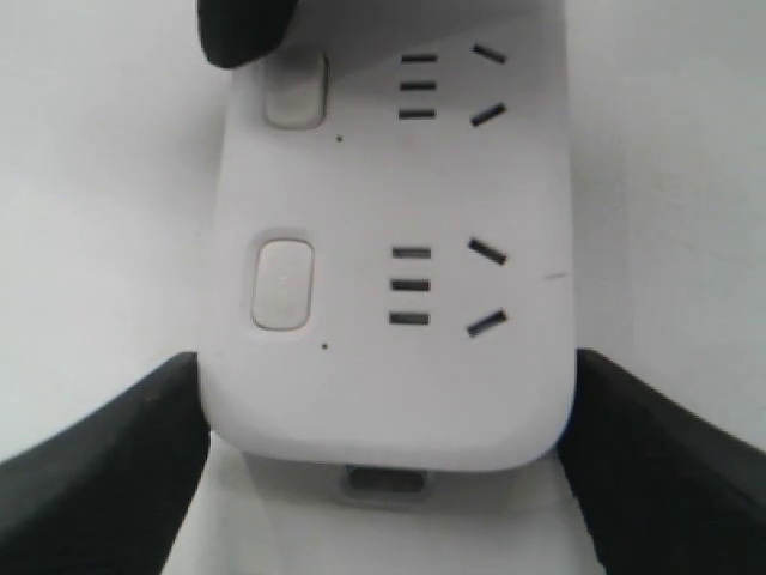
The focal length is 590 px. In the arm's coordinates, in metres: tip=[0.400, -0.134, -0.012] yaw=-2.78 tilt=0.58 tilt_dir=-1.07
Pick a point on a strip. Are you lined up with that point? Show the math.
Strip: at (395, 359)
Where the gripper would land: (388, 418)
Offset right in the picture ≈ 0.002 m
Offset up in the picture ≈ 0.011 m
Picture right, in the arm's axes = (cos(yaw), sin(yaw)) = (cos(-2.78), sin(-2.78)) = (-0.935, -0.354)
Picture up, in the arm's axes = (-sin(yaw), cos(yaw)) = (0.354, -0.935)
Move = offset right × picture right + offset up × picture up = 0.002 × (-0.935, -0.354) + 0.011 × (0.354, -0.935) = (0.002, -0.011) m
Target = tip + move = (0.400, -0.134) + (0.002, -0.011) = (0.402, -0.145) m
Distance to move = √(0.002² + (-0.011)²) = 0.011 m
Lined up (within 0.02 m)? 0.011 < 0.02, so yes
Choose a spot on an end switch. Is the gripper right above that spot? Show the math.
End switch: at (283, 283)
Where the gripper would land: (388, 418)
Offset right in the picture ≈ -0.020 m
Offset up in the picture ≈ 0.026 m
Picture right, in the arm's axes = (cos(yaw), sin(yaw)) = (cos(-2.78), sin(-2.78)) = (-0.935, -0.354)
Picture up, in the arm's axes = (-sin(yaw), cos(yaw)) = (0.354, -0.935)
Move = offset right × picture right + offset up × picture up = -0.020 × (-0.935, -0.354) + 0.026 × (0.354, -0.935) = (0.028, -0.017) m
Target = tip + move = (0.400, -0.134) + (0.028, -0.017) = (0.428, -0.151) m
Distance to move = √(0.028² + (-0.017)²) = 0.033 m
Lined up (within 0.02 m)? 0.033 ≥ 0.02, so no
